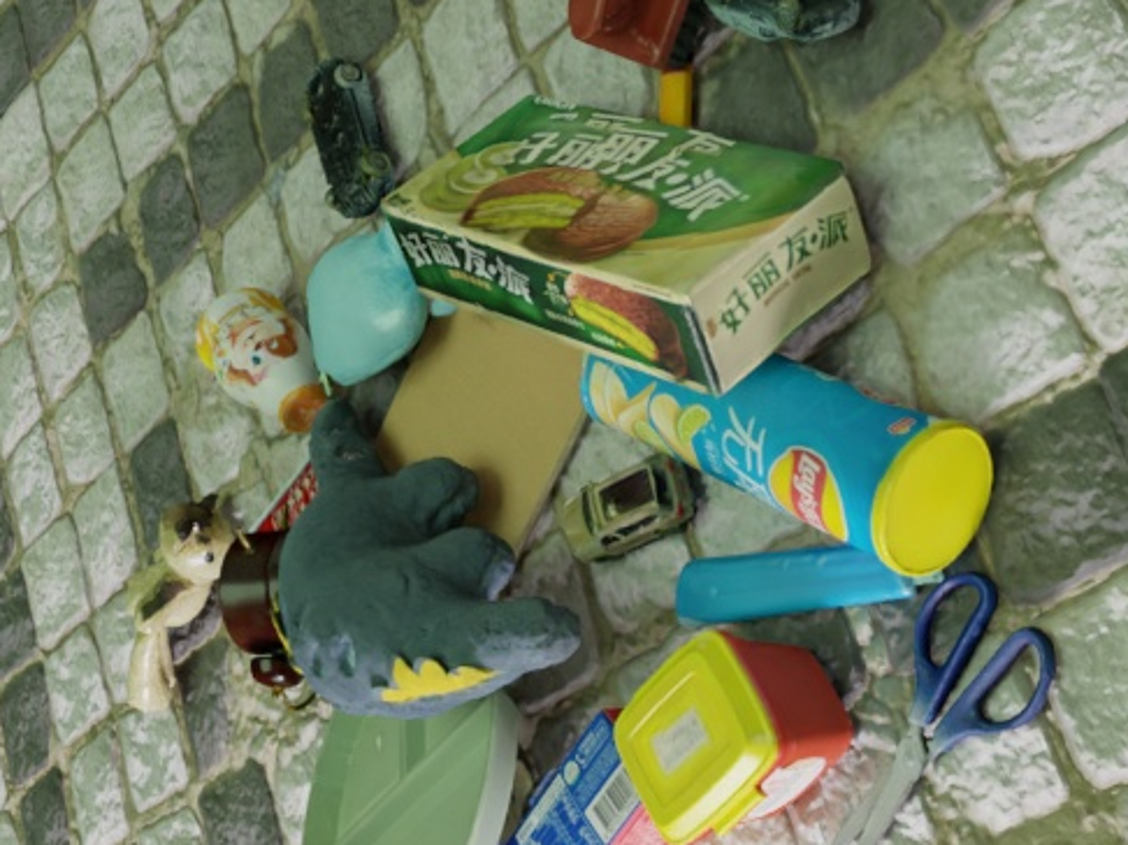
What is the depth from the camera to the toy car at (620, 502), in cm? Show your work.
Edges: (565, 539), (696, 482)
True size across the view: about 7.4 cm
Size in the image = sqrt((696 - 565)^2 + (539 - 482)^2) = 143 px
Focal length: about 2130 px
Distance from the camera = focal length * true size / size in the image = 2130 * 7.4 / 143 = 110.2 cm
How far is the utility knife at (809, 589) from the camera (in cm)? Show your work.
Edges: (676, 607), (915, 582)
True size across the view: about 11.5 cm
Size in the image = sqrt((915 - 676)^2 + (607 - 582)^2) = 240 px
Distance from the camera = focal length * true size / size in the image = 2130 * 11.5 / 240 = 102.1 cm
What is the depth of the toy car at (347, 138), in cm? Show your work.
Edges: (330, 57), (371, 215)
True size across the view: about 10.1 cm
Size in the image = sqrt((371 - 330)^2 + (215 - 57)^2) = 163 px
Distance from the camera = focal length * true size / size in the image = 2130 * 10.1 / 163 = 132.0 cm
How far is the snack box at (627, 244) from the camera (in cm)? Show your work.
Edges: (395, 188), (847, 290)
True size across the view: about 23.0 cm
Size in the image = sqrt((847 - 395)^2 + (290 - 188)^2) = 463 px
Distance from the camera = focal length * true size / size in the image = 2130 * 23.0 / 463 = 105.8 cm
